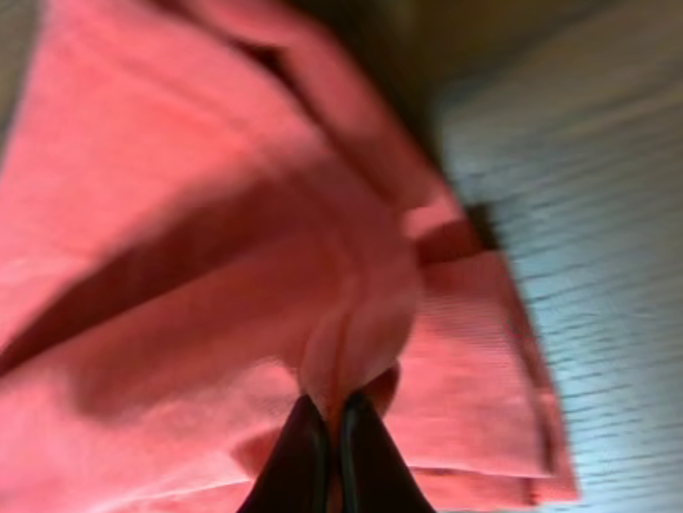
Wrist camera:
I want to know how far the surface at column 523, row 15 is from the camera.

102 mm

Which lies at the greater depth: the surface at column 227, row 296 or the surface at column 608, row 15?

the surface at column 227, row 296

Please report the distance between the lens and the surface at column 642, row 30.

100 mm

Report the depth value at the surface at column 419, row 433.

142 mm

Of the surface at column 197, row 446 and the surface at column 129, row 22, is the latter farther from the camera?

no

